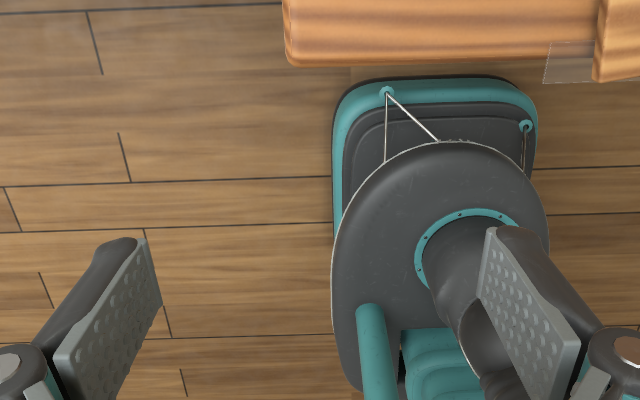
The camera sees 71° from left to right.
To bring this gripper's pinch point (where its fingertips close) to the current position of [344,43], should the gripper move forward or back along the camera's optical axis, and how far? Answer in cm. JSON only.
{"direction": "forward", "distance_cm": 14.1}

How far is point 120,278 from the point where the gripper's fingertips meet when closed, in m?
0.054

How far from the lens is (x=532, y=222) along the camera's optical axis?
2.299 ft

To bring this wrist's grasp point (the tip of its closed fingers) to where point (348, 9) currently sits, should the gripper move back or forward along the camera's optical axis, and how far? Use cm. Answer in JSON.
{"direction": "forward", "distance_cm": 13.2}

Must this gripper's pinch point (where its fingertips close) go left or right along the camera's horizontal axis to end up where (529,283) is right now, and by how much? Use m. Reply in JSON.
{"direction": "right", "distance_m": 0.050}

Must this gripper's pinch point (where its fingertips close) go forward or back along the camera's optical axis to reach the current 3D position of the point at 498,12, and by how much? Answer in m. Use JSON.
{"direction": "forward", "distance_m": 0.133}

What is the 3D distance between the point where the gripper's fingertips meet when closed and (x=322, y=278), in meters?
1.127

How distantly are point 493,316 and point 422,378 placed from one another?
705 mm

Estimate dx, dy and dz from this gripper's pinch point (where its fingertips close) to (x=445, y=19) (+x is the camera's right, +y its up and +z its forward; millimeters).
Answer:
(76, 127, 135)

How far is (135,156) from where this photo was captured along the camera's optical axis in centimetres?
106.8

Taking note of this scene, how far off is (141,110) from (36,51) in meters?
0.235

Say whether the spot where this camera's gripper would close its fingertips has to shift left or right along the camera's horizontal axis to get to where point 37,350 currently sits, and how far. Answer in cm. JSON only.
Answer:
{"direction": "left", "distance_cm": 5.7}

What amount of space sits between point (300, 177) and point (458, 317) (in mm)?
581

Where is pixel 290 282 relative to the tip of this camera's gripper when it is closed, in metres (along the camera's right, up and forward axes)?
(-0.081, -0.209, 1.115)

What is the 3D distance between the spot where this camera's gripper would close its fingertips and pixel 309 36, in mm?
183

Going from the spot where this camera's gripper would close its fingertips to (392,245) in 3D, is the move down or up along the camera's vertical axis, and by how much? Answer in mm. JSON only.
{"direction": "down", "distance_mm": 53}

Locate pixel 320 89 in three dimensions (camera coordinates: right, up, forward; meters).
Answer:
(0.001, 0.243, 0.993)

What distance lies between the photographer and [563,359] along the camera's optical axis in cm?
9.2

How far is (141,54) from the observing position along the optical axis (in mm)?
956

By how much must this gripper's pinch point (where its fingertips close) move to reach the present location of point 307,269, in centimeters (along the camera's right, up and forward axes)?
(-3.3, -17.0, 109.4)
